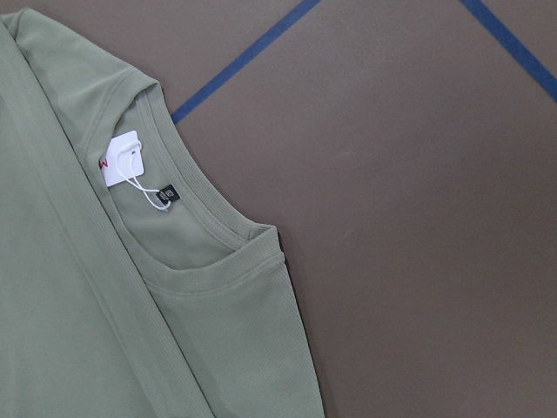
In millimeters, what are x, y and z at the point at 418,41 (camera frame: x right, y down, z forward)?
(97, -117, 283)

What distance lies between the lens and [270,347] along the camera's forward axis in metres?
0.287

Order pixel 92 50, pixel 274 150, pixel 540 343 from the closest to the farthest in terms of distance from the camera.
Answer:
pixel 540 343, pixel 274 150, pixel 92 50

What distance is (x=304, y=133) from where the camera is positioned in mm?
299

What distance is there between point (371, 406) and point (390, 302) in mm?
69

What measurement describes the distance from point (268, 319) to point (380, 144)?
14.7cm

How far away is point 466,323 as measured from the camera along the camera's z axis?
258 mm

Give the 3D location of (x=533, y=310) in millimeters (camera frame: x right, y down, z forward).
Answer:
(157, 64, 248)

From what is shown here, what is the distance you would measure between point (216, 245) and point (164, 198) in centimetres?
5.8

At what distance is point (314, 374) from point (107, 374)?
0.557ft

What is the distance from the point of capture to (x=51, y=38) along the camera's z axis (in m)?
0.371

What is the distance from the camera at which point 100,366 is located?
12.80 inches

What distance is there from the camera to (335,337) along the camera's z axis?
0.277 m

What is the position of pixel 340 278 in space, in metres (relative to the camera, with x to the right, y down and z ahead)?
(0.042, 0.049, 0.280)

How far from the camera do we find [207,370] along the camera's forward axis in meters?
0.300

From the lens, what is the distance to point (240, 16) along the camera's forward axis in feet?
1.057

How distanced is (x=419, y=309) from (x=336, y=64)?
183 mm

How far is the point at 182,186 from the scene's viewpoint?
31.9 centimetres

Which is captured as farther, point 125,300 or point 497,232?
point 125,300

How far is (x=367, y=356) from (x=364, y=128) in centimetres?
15.7

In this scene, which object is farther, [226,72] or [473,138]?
[226,72]

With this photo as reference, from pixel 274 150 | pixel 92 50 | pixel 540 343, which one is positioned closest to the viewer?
pixel 540 343

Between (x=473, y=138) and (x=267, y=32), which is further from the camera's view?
(x=267, y=32)
